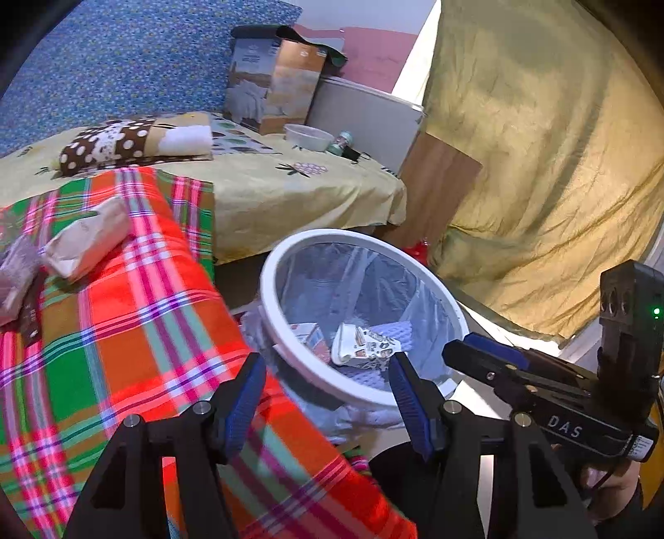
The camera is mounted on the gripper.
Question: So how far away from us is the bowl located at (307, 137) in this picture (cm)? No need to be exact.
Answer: The bowl located at (307, 137) sits about 93 centimeters away.

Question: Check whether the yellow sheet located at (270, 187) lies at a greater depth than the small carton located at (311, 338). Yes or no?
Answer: Yes.

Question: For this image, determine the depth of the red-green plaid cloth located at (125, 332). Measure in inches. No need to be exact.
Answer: I'd estimate 5 inches.

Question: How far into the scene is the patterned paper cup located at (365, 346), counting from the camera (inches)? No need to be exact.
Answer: It's 12 inches away.

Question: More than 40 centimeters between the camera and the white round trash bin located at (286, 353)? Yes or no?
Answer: No.

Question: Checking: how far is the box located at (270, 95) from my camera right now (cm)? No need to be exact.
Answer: The depth is 86 centimeters.

